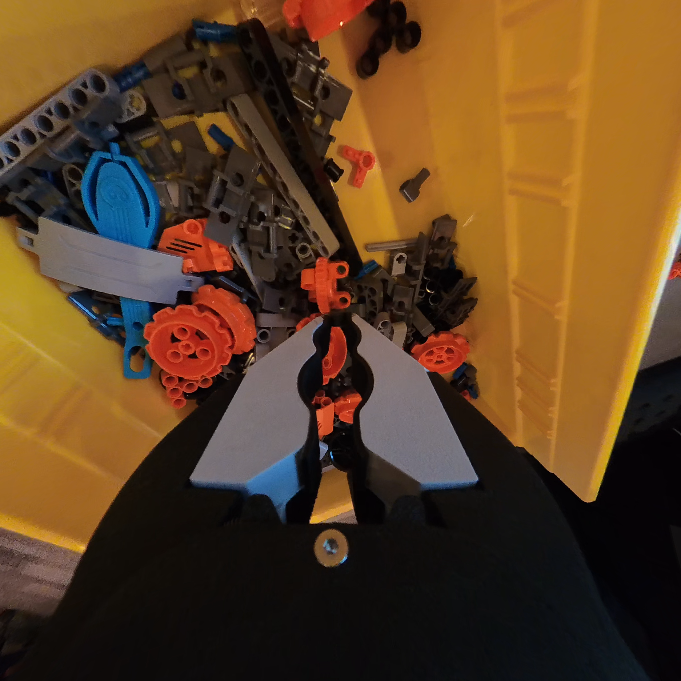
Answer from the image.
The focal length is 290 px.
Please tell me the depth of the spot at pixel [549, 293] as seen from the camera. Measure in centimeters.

~11.9 centimeters

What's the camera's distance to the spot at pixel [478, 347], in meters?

~0.205 meters

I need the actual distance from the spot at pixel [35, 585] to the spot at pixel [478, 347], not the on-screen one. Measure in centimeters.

~274.0 centimeters

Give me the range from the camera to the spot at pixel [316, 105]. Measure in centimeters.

~11.7 centimeters

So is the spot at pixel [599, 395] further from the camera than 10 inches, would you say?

Nope

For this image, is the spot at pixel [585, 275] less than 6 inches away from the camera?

Yep

